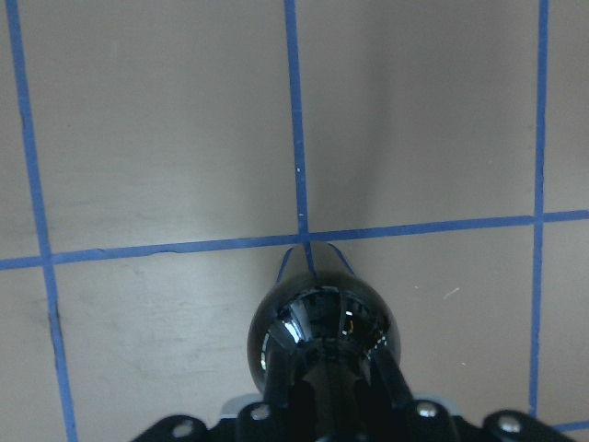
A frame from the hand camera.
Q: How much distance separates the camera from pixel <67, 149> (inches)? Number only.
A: 15.2
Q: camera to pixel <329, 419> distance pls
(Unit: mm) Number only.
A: 117
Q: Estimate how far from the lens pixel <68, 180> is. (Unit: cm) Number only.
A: 39.0
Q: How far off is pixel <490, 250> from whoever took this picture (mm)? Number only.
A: 436
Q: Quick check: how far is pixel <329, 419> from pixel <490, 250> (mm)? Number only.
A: 370
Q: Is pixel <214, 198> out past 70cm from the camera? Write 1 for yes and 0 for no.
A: 0
